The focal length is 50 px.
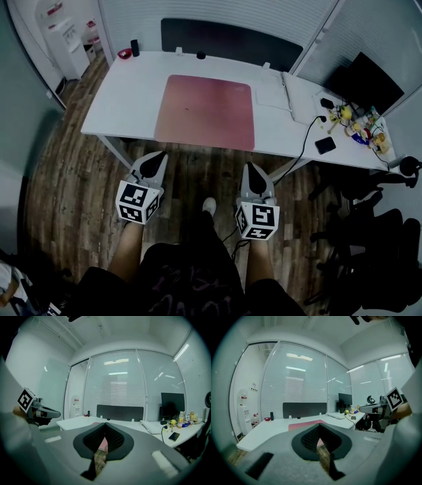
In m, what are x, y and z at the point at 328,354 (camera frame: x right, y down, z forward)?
(0.302, -1.306, 1.141)

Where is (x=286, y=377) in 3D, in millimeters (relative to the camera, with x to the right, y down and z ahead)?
(-504, -351, 686)

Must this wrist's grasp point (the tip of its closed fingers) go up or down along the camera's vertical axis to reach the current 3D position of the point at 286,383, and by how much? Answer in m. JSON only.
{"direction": "up", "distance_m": 0.314}

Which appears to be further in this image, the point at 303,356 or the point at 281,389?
the point at 303,356

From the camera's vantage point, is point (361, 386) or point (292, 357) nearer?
point (292, 357)

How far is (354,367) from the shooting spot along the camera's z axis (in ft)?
5.018

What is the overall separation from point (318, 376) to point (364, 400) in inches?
66.58

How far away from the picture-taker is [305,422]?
1.964ft

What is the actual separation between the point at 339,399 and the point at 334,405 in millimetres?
216

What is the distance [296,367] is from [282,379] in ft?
1.114

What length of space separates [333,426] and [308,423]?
0.564m

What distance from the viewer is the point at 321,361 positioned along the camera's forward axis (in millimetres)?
1029

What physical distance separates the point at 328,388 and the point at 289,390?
0.772m

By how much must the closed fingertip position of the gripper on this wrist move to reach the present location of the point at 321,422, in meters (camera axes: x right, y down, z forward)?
(0.037, 0.239, 0.497)

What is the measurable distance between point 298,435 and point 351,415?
101.3 centimetres

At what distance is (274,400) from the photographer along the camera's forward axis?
1.964 feet

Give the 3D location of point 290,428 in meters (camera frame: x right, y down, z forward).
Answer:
(-0.272, 0.288, 0.423)

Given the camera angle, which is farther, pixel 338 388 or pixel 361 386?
pixel 361 386

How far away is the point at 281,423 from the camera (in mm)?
502

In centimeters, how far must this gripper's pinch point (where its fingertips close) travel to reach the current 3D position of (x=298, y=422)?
59.6

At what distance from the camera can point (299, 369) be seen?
79.2 cm

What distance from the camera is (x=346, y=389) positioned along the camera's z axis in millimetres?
1506

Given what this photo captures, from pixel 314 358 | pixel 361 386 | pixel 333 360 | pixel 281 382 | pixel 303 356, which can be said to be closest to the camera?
pixel 281 382

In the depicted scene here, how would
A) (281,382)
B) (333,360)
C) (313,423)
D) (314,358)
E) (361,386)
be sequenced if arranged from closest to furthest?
1. (313,423)
2. (281,382)
3. (314,358)
4. (333,360)
5. (361,386)

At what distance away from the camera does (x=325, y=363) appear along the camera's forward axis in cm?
110.4

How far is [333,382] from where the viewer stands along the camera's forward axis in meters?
1.199

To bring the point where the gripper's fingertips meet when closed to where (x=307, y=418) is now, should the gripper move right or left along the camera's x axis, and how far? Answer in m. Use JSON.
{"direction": "left", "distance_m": 0.170}
